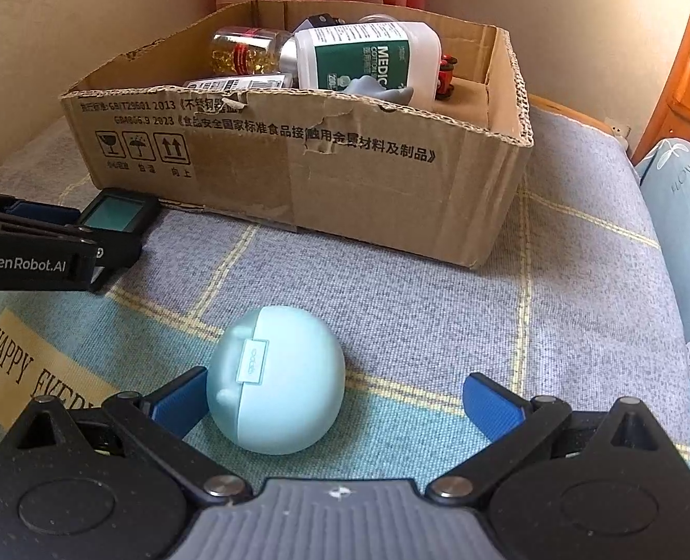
Point to the box. Answer N/A if you can't see it.
(301, 173)

Give the pixel coordinates of the round mint-green case. Answer N/A if you can't see it.
(275, 380)

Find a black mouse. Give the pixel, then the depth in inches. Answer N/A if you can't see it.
N/A

how far away is the spot at (83, 379) from the camera in this shot
Answer in a sentence.
I'd say 5.6 inches.

Under 10 inches from the camera, the spot at (484, 360)? Return a boolean.
true

